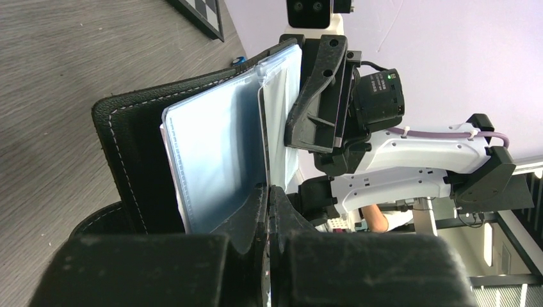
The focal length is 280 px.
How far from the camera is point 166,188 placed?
0.098 m

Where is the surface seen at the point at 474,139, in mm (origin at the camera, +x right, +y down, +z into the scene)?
(291, -21, 392)

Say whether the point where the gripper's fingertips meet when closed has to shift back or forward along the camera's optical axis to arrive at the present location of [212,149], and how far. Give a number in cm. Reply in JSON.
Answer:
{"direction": "back", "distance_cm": 3.9}

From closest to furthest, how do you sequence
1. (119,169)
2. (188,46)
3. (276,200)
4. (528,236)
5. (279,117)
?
(119,169), (276,200), (279,117), (188,46), (528,236)

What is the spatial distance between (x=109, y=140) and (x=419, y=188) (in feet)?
1.612

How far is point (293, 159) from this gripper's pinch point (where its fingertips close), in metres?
0.064

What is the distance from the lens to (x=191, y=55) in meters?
0.450

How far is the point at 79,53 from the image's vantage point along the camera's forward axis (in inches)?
10.26

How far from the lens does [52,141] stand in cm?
22.1

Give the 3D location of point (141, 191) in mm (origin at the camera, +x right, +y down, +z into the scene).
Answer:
(-45, 13, 94)

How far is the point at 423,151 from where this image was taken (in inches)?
15.26

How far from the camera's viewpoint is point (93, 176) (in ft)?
0.811

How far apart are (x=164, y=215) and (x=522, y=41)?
33.08 inches

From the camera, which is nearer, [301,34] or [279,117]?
[279,117]

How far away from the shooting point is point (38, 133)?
0.213 meters

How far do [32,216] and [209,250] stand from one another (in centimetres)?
23.5

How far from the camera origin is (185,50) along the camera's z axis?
43.5cm

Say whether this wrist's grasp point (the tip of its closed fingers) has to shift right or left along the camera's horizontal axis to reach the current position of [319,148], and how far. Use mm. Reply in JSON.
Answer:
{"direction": "right", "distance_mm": 42}

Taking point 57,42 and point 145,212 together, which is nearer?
point 145,212

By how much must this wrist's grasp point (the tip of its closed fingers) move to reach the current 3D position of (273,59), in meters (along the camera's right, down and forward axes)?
(0.004, -0.071, 0.004)

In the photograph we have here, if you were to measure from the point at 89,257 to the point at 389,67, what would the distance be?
75.5 centimetres

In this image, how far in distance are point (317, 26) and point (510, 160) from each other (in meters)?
0.330

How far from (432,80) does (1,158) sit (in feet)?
2.597

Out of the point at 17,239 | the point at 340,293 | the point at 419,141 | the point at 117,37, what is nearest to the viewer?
the point at 340,293

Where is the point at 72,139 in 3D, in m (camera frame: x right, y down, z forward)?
(-0.172, -0.012, 0.236)

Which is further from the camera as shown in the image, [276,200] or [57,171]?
[57,171]

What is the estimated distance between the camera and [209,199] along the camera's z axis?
113 millimetres
